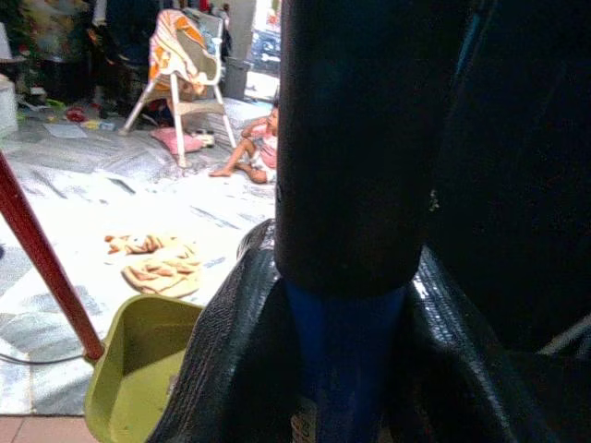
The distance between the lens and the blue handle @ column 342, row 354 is 6.3 cm.
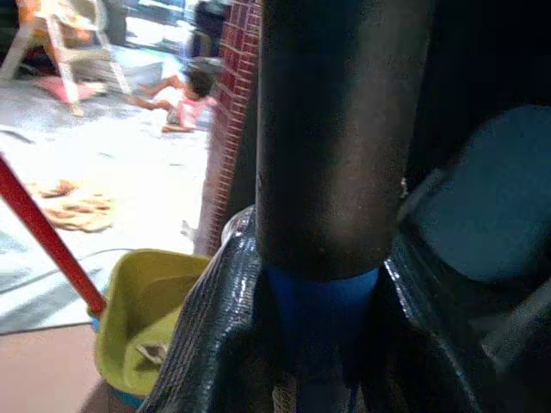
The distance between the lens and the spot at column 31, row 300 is 96.2 cm.
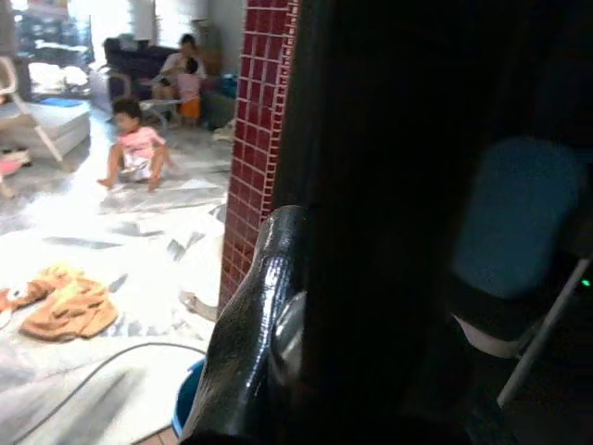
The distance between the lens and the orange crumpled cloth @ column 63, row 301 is 121.4 cm.
